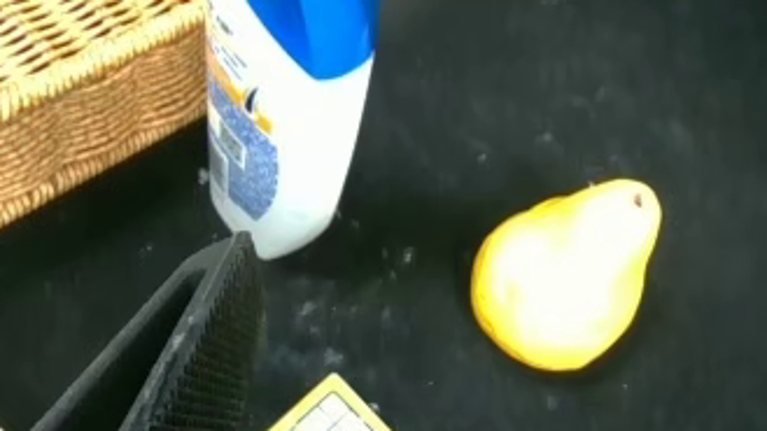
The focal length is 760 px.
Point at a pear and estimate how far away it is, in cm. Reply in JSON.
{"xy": [563, 259], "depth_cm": 28.4}
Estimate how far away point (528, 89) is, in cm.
38.1
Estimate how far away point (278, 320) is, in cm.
29.9
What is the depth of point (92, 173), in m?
0.296
